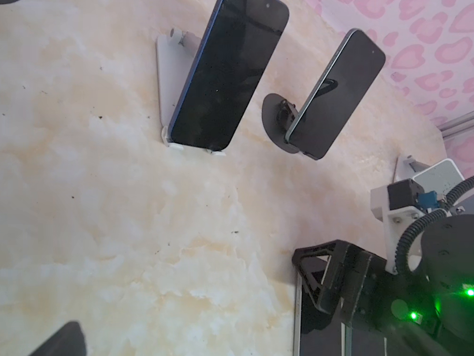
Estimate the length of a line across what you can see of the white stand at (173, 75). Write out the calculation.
Actual span ≈ 12.6 cm
Edge pixels: (166, 145), (179, 30)
Span in pixels = √((179 − 166)² + (145 − 30)²) = 116 px
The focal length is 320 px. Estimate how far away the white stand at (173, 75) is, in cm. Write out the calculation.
Depth = focal length × actual span / span in pixels = 320 × 12.6 / 116 = 34.8 cm
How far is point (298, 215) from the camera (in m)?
0.41
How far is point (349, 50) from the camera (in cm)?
36.4
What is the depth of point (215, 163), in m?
0.35
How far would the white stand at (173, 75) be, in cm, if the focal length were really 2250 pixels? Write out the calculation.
Depth = focal length × actual span / span in pixels = 2250 × 12.6 / 116 = 244.4 cm
